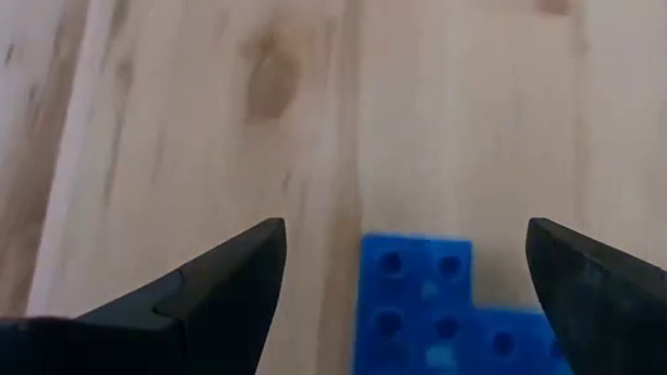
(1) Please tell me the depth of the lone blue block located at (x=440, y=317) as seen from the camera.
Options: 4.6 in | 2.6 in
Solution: 4.6 in
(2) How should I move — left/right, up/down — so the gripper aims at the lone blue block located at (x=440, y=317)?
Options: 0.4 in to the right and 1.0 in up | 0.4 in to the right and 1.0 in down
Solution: 0.4 in to the right and 1.0 in down
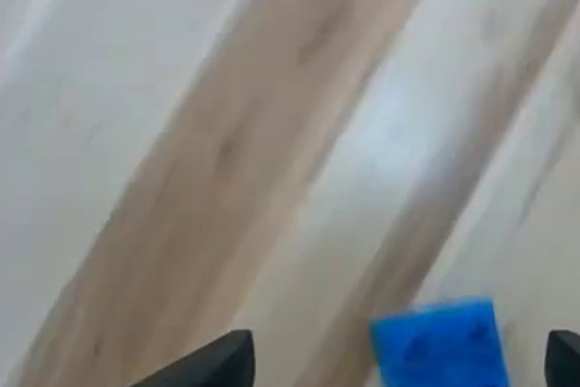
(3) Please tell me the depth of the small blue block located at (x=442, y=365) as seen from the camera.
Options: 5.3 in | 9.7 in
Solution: 5.3 in
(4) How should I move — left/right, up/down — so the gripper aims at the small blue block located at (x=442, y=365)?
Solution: 0.5 in to the right and 0.6 in down
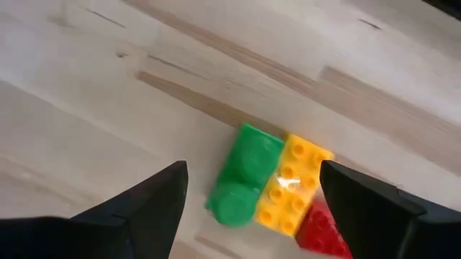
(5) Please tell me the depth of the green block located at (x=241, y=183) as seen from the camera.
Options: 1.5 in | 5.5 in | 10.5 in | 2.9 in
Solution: 5.5 in
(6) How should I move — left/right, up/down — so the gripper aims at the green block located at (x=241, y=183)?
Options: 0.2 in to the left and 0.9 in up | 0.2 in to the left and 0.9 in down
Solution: 0.2 in to the left and 0.9 in down
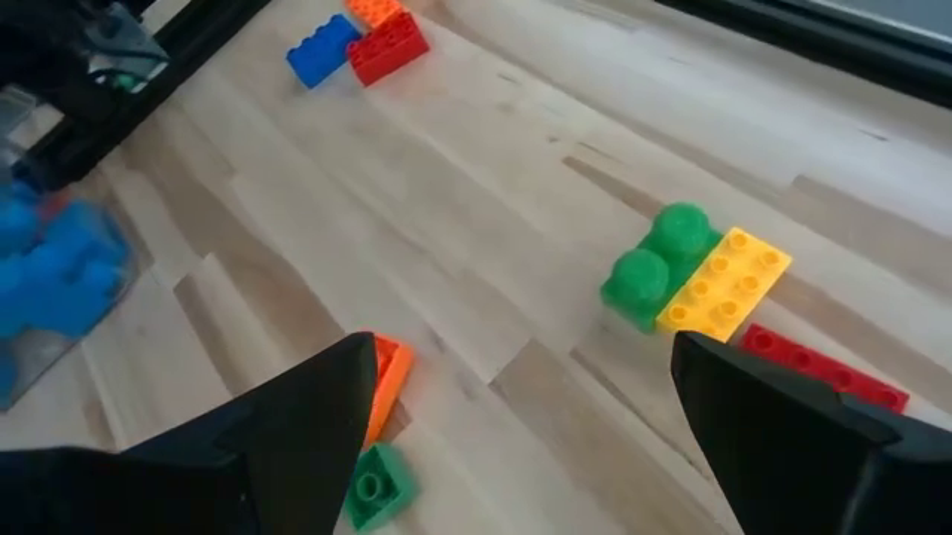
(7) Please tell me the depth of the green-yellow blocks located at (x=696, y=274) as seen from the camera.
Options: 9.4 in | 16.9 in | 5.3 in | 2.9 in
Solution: 9.4 in
